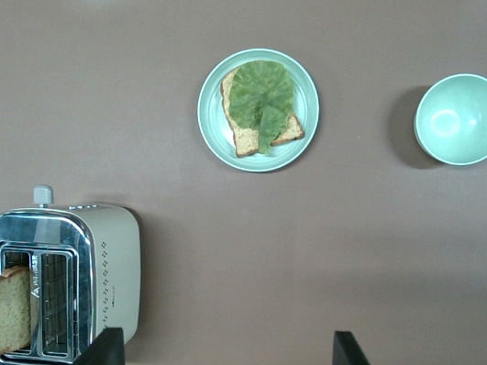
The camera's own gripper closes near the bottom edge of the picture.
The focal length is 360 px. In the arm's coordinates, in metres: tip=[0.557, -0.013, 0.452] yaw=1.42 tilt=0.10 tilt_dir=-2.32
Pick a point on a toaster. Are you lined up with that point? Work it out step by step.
Toaster: at (80, 250)
Going straight down, the gripper lands at: (267, 242)
Gap right in the picture ≈ -0.236 m
Gap up in the picture ≈ 0.011 m, after correcting for the viewing angle (in raw pixels, the point is below the landing spot)
Picture right, in the arm's axes = (cos(yaw), sin(yaw)) = (cos(1.42), sin(1.42)) = (0.150, 0.989)
Picture up, in the arm's axes = (-sin(yaw), cos(yaw)) = (-0.989, 0.150)
Move = gap right × picture right + gap up × picture up = -0.236 × (0.150, 0.989) + 0.011 × (-0.989, 0.150) = (-0.046, -0.232) m
Goal = tip + move = (0.557, -0.013) + (-0.046, -0.232) = (0.511, -0.245) m
Length of the move = √((-0.046)² + (-0.232)²) = 0.237 m
Lined up (within 0.02 m)? 0.237 ≥ 0.02, so no
